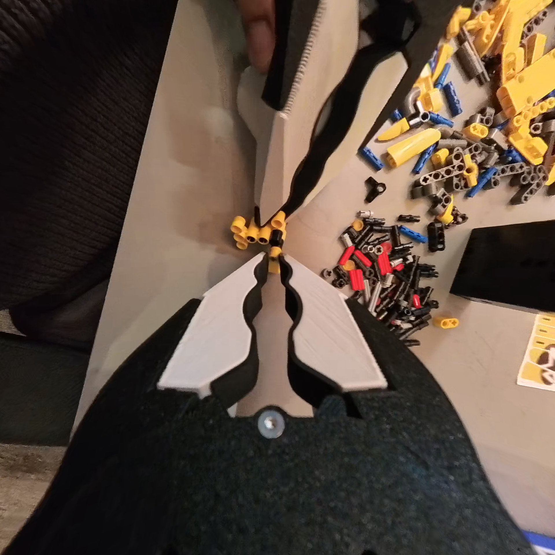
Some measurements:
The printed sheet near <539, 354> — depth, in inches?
approximately 8.5 in
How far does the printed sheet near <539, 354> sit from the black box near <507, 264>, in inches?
approximately 5.1 in
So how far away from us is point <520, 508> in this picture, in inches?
approximately 9.1 in
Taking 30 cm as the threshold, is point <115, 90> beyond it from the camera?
no
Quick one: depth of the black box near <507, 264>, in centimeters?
approximately 15.8 cm
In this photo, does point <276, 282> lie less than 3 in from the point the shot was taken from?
no
